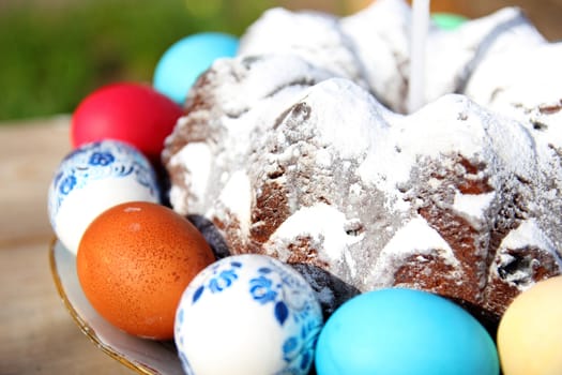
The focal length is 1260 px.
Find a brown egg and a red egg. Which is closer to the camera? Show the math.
Brown egg: at (140, 266), depth ≈ 44.4 cm
Red egg: at (126, 117), depth ≈ 53.8 cm
Comparison: 44.4 < 53.8
Closer to the camera: brown egg
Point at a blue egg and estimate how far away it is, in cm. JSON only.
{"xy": [191, 62], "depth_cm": 58.4}
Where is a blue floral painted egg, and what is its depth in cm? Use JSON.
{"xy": [96, 186], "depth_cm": 49.2}
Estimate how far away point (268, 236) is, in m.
0.45
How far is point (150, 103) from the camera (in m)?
0.54
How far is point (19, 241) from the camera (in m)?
0.59
